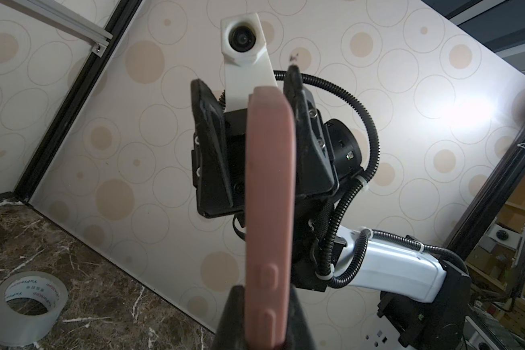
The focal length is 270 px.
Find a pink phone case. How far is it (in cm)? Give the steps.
Position in the image: (270, 133)
Opposite edges: (246, 234), (292, 235)
Size in the image = √((292 − 246)² + (235 − 234)²) = 46 px
Real size ≈ 1.1 cm
Distance from the camera = focal length × real size / size in the image = 270 × 1.1 / 46 = 6.5 cm
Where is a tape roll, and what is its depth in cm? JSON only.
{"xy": [13, 329], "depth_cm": 40.1}
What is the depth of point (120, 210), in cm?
72.8
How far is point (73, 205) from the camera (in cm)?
72.9
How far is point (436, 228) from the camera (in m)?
0.71
